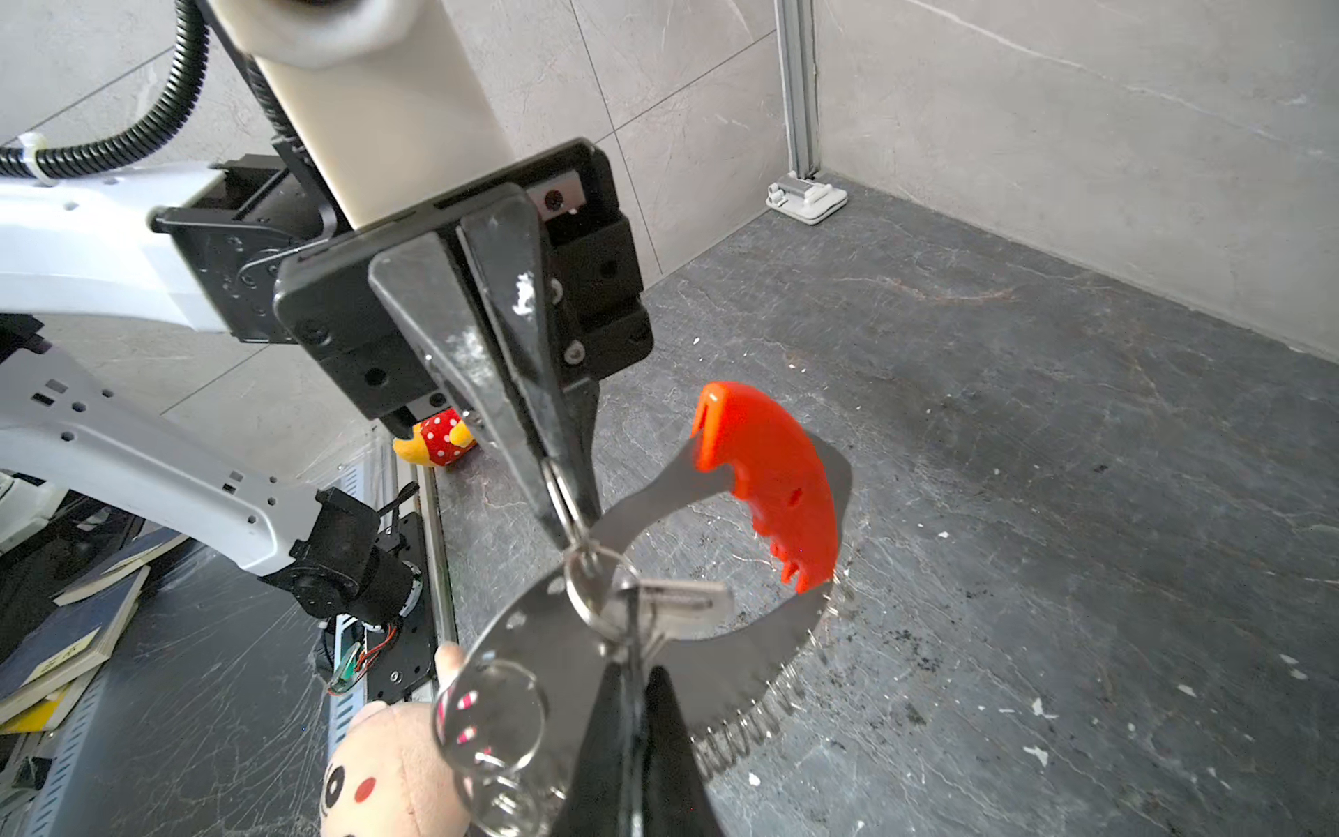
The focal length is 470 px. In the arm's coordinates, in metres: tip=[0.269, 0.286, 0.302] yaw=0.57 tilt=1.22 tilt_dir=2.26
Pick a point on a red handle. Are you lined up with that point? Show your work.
Red handle: pixel (750, 437)
Going straight down, the gripper lands at: (774, 813)
Gap right in the image ≈ 0.032 m (measured parallel to the ground, though from here the point appears left of the landing spot)
Gap up in the image ≈ 0.042 m
Image right, in the arm's axes = (cos(yaw), sin(yaw)) = (cos(0.57), sin(0.57)) = (0.842, 0.540)
Image up, in the arm's axes = (-sin(yaw), cos(yaw)) = (-0.540, 0.842)
Move = gap right * image right + gap up * image up = 0.032 * (0.842, 0.540) + 0.042 * (-0.540, 0.842) = (0.004, 0.053) m
Goal = tip + move = (0.269, 0.286) + (0.004, 0.053) = (0.273, 0.339) m
Length of the move = sqrt(0.004^2 + 0.053^2) = 0.053 m
Lined up (within 0.02 m)? 0.053 >= 0.02, so no
